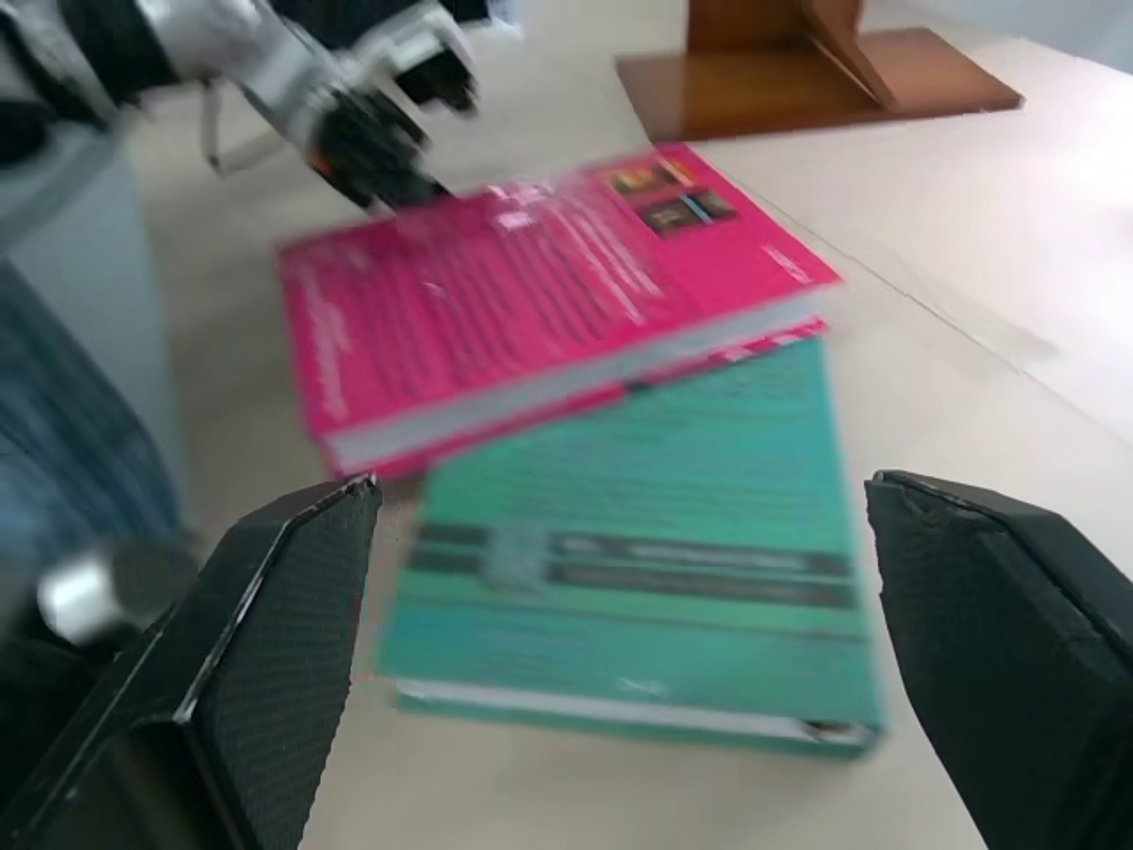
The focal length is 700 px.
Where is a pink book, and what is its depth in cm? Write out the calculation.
Pixel: (531, 293)
Edge pixels: (295, 372), (773, 220)
Size in pixels = sqrt((773 - 295)^2 + (372 - 220)^2) = 502 px
Actual size ≈ 24.3 cm
Depth = focal length * actual size / size in pixels = 700 * 24.3 / 502 = 33.9 cm
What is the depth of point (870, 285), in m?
0.384
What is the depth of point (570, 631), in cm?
23.9
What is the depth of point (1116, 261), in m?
0.387
